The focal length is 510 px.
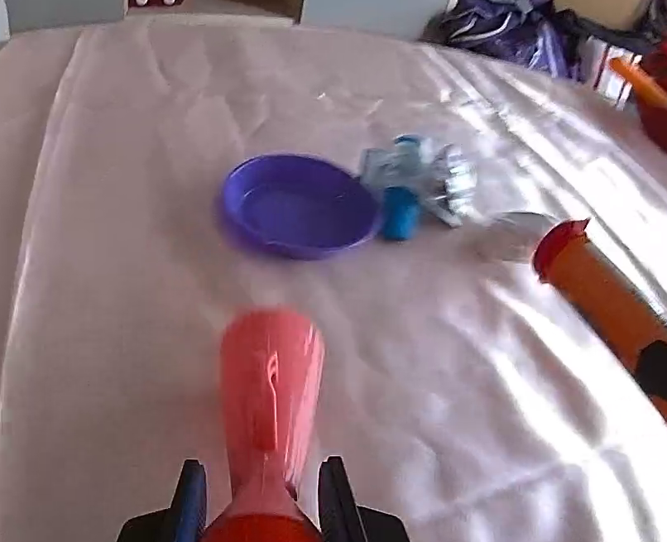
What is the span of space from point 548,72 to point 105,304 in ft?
5.548

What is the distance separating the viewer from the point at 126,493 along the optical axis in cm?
14.3

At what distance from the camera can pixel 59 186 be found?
23.7 centimetres

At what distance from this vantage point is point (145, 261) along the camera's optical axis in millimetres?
215

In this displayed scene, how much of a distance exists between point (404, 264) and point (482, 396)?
78 millimetres

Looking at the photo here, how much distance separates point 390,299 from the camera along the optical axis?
0.767 ft

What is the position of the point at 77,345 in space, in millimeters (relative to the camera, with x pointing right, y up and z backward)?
(-98, -27, -177)

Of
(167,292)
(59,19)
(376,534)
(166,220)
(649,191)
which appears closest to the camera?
(376,534)

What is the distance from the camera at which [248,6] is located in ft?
4.710

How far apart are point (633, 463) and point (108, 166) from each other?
0.309 m

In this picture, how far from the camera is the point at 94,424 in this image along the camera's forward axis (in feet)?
0.513

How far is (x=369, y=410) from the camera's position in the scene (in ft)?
0.620

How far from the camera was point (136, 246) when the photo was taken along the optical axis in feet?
0.722

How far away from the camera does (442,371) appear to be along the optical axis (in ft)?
0.692

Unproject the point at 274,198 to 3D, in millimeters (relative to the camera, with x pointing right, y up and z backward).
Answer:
(-30, 38, -263)

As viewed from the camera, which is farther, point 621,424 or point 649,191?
point 649,191

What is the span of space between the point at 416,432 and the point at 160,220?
0.152m

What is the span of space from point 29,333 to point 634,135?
60.8 centimetres

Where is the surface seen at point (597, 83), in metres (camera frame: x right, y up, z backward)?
(0.958, 0.695, -1.573)

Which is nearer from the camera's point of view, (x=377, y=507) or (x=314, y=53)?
(x=377, y=507)

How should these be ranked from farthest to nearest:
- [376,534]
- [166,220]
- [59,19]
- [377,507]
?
[59,19], [166,220], [377,507], [376,534]

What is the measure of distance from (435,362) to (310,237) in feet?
0.276

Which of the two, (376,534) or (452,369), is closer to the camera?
(376,534)
